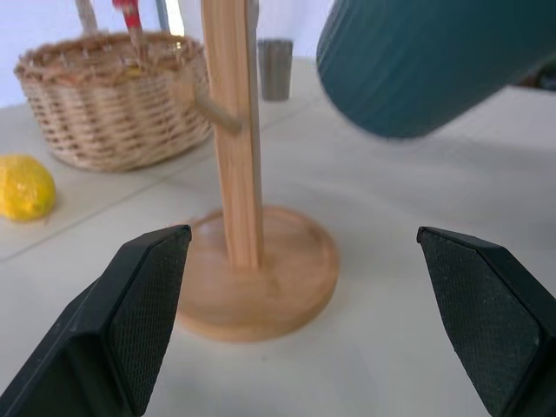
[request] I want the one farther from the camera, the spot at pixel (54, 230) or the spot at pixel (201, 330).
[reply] The spot at pixel (54, 230).
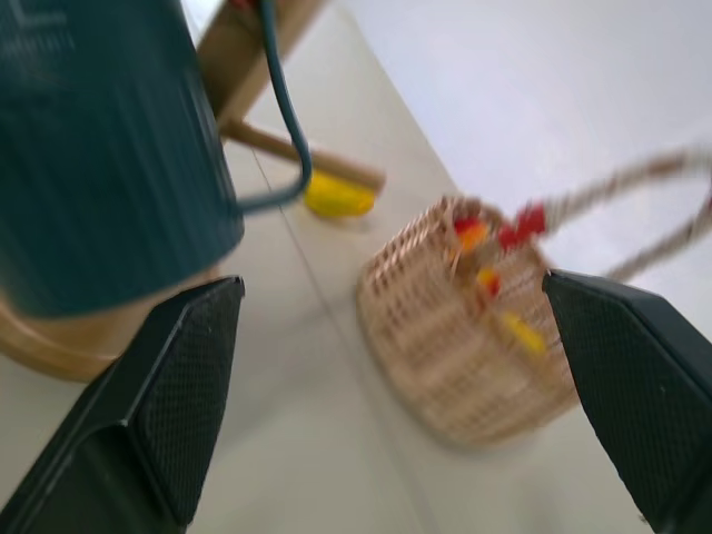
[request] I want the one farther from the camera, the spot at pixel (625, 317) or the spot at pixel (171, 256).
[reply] The spot at pixel (171, 256).
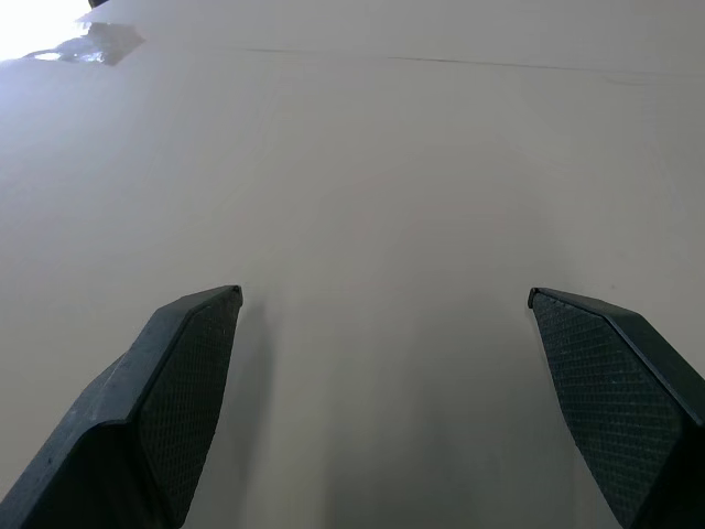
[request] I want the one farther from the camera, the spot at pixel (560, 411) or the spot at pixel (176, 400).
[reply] The spot at pixel (560, 411).
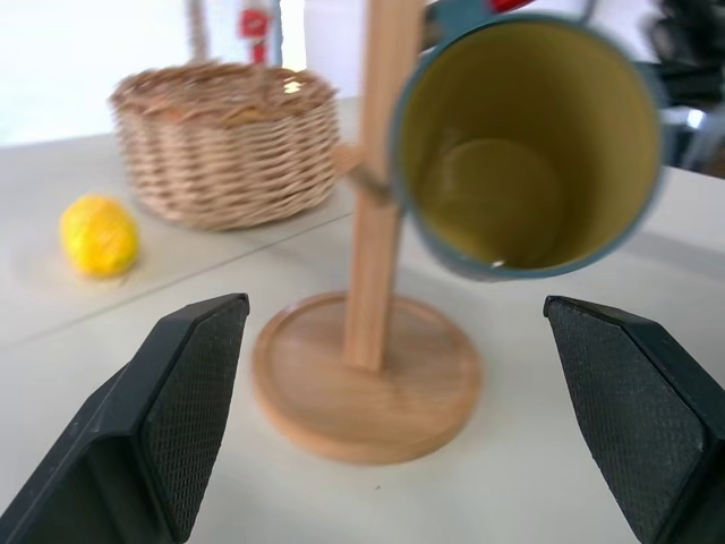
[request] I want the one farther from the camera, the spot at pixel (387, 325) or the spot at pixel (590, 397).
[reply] The spot at pixel (387, 325).
